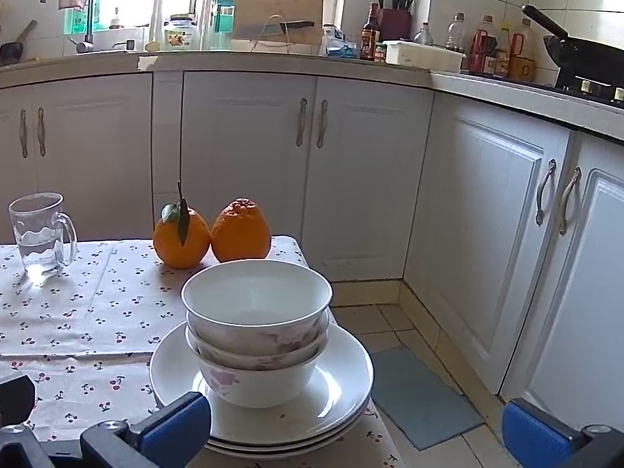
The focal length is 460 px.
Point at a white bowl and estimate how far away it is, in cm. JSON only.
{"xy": [239, 386], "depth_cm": 31.1}
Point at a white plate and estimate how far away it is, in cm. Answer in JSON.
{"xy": [337, 389], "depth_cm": 37.3}
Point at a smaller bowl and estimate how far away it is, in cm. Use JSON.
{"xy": [226, 359], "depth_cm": 29.8}
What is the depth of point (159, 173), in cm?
118.7
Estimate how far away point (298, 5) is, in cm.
143.4
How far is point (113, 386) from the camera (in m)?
0.364
